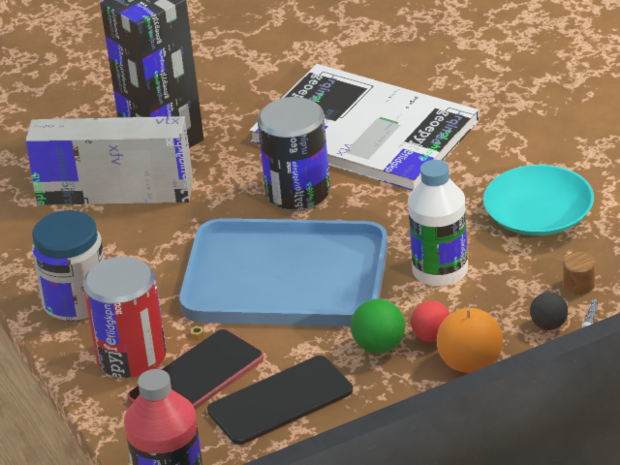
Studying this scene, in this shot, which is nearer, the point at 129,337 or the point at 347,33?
the point at 129,337

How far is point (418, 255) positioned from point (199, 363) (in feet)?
0.873

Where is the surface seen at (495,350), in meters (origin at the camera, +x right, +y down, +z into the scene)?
(0.188, 0.119, 2.461)

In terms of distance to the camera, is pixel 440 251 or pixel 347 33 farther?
pixel 347 33

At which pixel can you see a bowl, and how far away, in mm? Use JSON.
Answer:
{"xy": [539, 200], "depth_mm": 2701}

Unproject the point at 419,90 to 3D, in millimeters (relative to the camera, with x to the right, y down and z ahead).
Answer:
(131, -169, 2893)

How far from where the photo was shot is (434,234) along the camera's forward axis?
8.399 ft

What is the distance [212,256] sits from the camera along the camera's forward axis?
2668mm

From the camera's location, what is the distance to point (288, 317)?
256.5 centimetres

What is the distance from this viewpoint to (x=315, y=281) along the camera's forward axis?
2.620 metres

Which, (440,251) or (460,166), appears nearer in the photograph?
(440,251)

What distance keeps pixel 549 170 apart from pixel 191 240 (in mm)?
407

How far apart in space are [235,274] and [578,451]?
63.3cm

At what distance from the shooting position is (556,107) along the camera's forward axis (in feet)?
9.334

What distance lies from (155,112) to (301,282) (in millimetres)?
295

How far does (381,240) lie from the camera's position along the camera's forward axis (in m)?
2.667

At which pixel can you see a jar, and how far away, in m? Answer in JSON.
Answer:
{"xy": [65, 261], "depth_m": 2.549}

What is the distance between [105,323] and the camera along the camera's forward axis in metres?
2.476

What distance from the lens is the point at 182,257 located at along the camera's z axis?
8.779 feet
